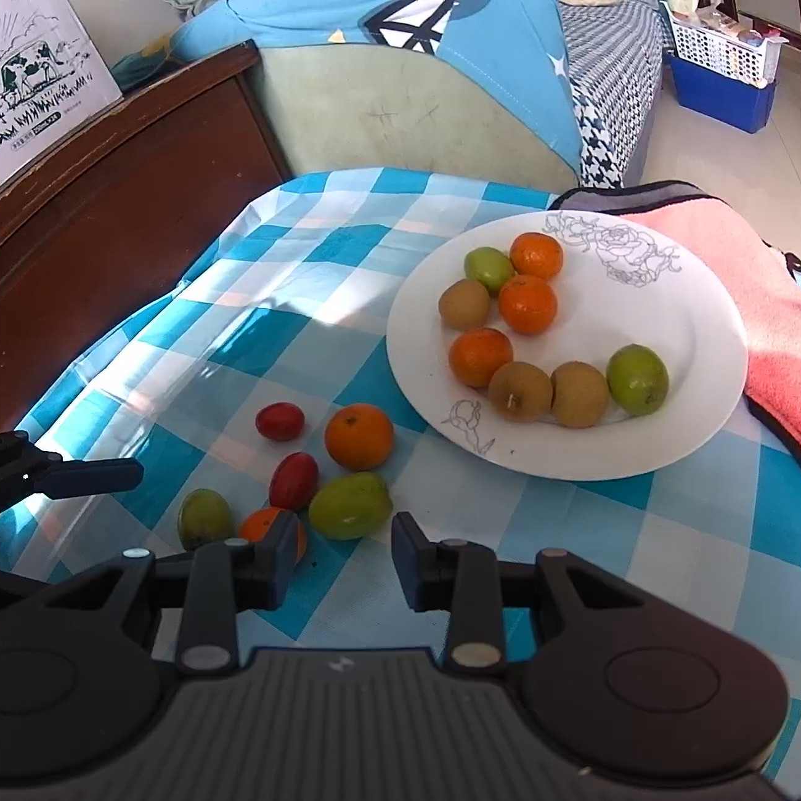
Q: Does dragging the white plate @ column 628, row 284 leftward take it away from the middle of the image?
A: no
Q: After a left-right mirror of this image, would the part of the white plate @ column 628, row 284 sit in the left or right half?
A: left
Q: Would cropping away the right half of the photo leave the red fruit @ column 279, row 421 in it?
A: yes
